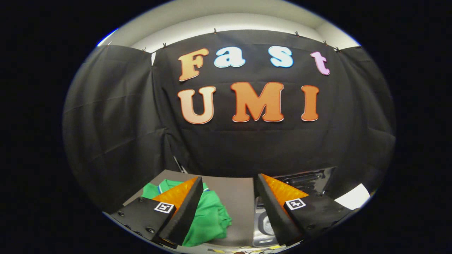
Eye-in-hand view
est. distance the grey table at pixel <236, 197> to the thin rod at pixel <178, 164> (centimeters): 100.6
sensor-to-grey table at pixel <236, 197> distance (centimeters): 30.8
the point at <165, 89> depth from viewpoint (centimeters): 91.8
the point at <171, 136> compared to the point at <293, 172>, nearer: point at <293, 172>
